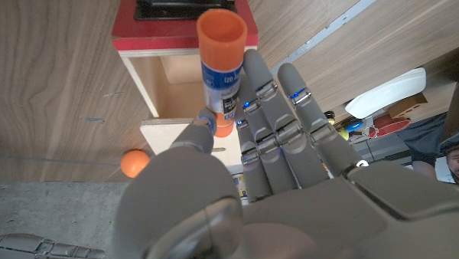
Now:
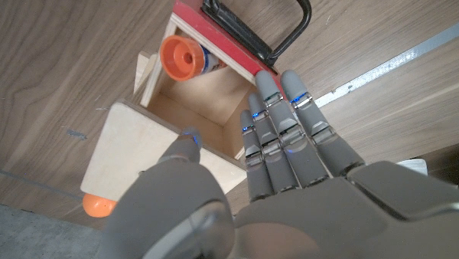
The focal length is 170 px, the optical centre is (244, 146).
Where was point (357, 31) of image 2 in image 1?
out of view
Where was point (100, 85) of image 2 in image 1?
[100, 75]
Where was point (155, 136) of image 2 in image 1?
[176, 126]
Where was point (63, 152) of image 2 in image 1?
[89, 136]
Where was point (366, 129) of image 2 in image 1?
[363, 55]
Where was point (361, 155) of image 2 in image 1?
[358, 79]
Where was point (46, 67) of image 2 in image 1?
[46, 71]
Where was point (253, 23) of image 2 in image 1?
out of view
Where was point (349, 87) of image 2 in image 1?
[344, 19]
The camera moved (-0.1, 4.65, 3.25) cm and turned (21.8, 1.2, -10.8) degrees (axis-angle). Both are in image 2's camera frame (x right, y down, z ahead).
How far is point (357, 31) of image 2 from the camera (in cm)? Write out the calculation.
In image 1: out of view, so can't triangulate
Depth by eye ≈ 21.1 cm
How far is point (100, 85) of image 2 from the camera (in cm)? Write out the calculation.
In image 1: (100, 75)
Lens distortion: small, but non-square pixels can throw off triangulation
Depth by eye ≈ 25.4 cm
